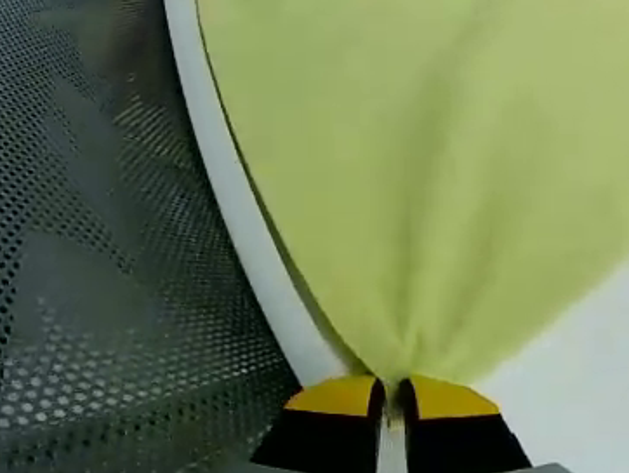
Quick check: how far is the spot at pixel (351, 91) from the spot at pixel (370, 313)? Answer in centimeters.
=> Somewhere around 9.8 cm.
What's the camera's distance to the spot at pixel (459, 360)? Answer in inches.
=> It's roughly 4.7 in from the lens.
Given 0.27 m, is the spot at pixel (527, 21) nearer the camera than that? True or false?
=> True
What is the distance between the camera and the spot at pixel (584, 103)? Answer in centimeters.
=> It's 13.6 cm away.
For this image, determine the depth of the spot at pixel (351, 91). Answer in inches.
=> Roughly 6.2 in.
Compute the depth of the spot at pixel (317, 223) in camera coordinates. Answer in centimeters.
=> Close to 14.1 cm.
